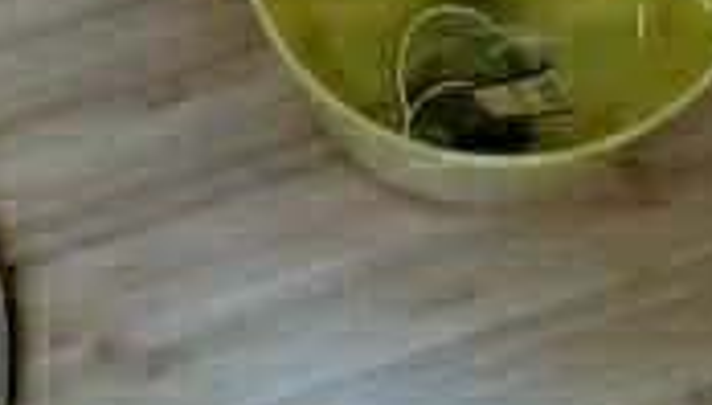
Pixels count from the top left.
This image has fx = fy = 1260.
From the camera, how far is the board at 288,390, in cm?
31.3cm.
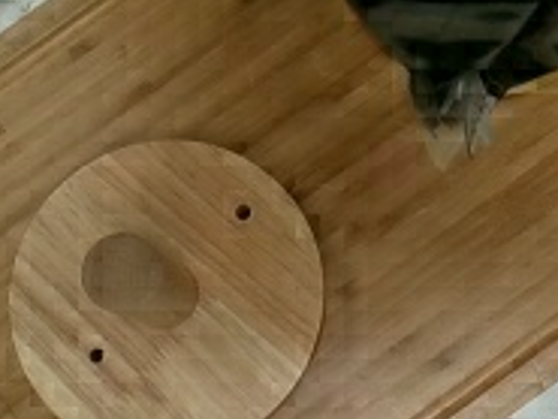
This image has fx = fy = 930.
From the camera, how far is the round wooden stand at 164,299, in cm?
36.0cm.
